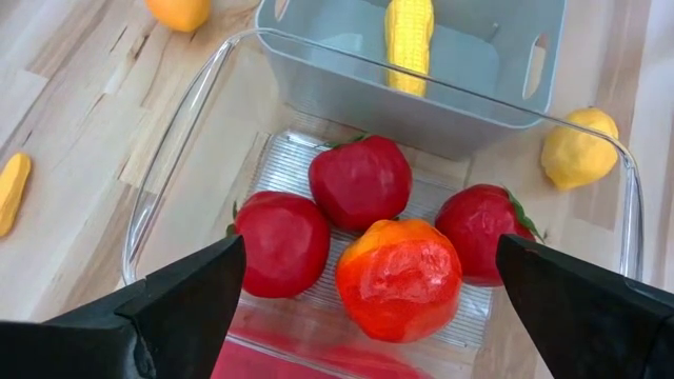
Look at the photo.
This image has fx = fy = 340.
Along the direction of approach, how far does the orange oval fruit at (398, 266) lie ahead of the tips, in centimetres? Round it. 6 cm.
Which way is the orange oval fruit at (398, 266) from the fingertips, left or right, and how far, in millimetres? 21 mm to the right.
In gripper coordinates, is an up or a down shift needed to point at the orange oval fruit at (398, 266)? Down.
